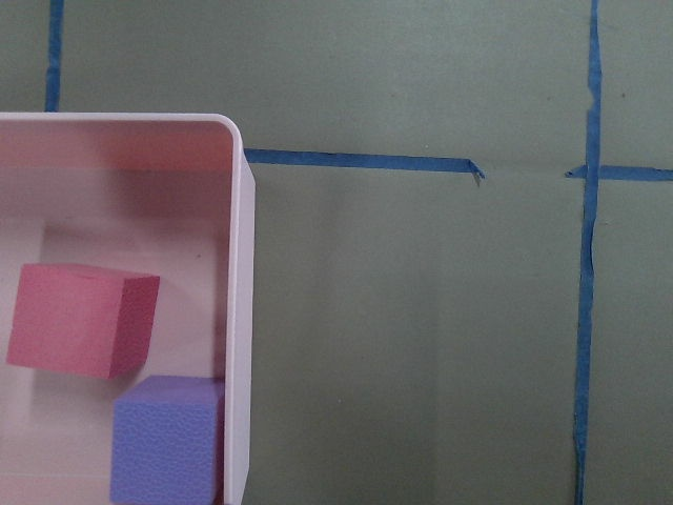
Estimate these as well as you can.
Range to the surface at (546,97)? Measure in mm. 358 millimeters
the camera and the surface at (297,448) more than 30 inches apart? no
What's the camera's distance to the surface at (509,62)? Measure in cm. 35.9 centimeters
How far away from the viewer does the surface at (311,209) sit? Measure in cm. 35.5 centimeters
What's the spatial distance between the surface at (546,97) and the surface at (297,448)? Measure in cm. 31.5 centimeters
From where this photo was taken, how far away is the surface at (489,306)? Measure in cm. 35.5 centimeters
